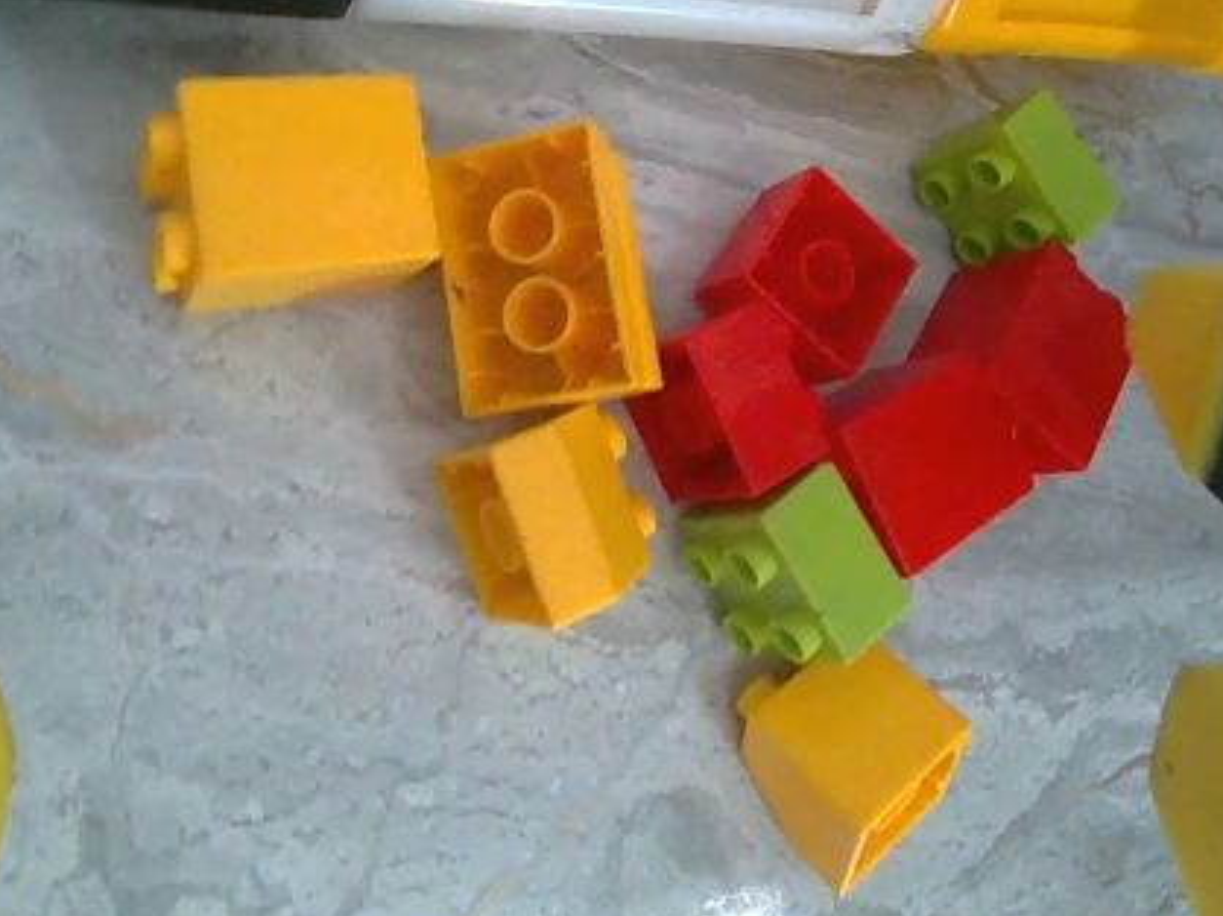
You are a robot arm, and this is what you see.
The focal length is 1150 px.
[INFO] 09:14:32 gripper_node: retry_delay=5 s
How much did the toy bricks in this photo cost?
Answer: I can't tell what they cost from a photo.
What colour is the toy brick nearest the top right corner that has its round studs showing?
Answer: Lime green
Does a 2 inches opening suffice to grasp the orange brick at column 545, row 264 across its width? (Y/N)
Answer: Y
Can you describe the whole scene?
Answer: Several chunky plastic toy bricks in yellow, red and green lie scattered on a grey, marble-patterned surface. They rest at different angles, some with studs showing and others with their hollow undersides visible. Parts of white and yellow objects can be seen along the top edge, and more yellow shapes are cut off at the sides.
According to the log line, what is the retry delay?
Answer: 5 s
